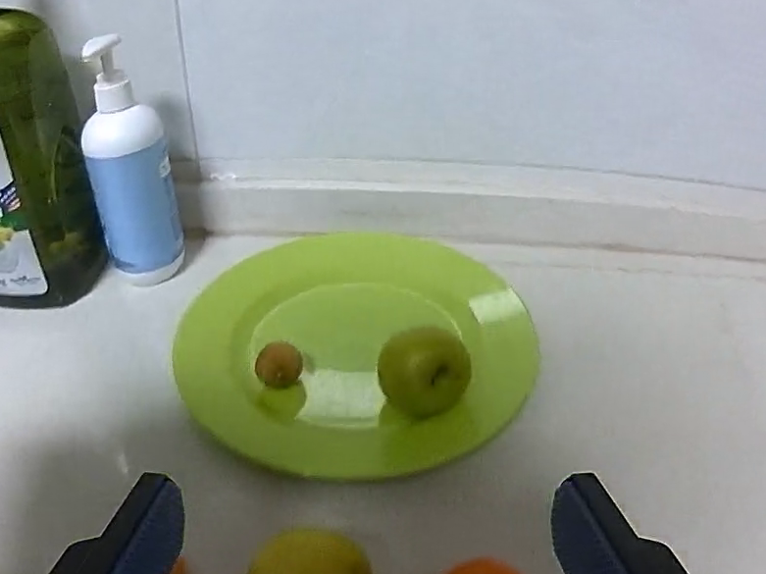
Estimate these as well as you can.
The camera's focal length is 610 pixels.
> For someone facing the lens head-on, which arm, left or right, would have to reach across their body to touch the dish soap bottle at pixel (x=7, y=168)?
left
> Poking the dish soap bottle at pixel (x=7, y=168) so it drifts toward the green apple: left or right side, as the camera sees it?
left
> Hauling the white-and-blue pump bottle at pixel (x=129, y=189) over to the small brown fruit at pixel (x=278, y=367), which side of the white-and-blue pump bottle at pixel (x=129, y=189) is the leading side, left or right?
right
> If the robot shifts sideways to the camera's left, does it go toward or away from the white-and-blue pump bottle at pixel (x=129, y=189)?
toward
